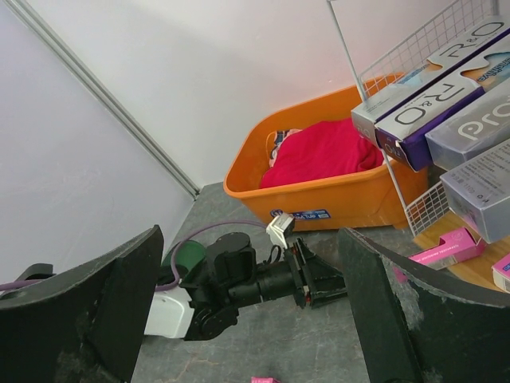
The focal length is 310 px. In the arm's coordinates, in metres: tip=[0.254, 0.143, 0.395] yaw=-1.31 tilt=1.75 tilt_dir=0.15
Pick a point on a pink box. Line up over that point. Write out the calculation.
Pink box: at (502, 267)
Going straight down, the gripper lands at: (326, 321)
Error right in the image ≈ 0.158 m
Error up in the image ≈ 0.137 m
Image right, in the arm's axes = (cos(yaw), sin(yaw)) = (cos(-1.31), sin(-1.31)) = (0.258, -0.966)
Image up, in the arm's axes = (-sin(yaw), cos(yaw)) = (0.966, 0.258)
Move = error right * image right + error up * image up = 0.158 * (0.258, -0.966) + 0.137 * (0.966, 0.258) = (0.173, -0.117) m
Target = tip + move = (0.254, 0.143) + (0.173, -0.117) = (0.427, 0.026) m
Distance to move = sqrt(0.173^2 + (-0.117)^2) = 0.209 m
Lined up already (within 0.02 m)? 0.209 >= 0.02, so no
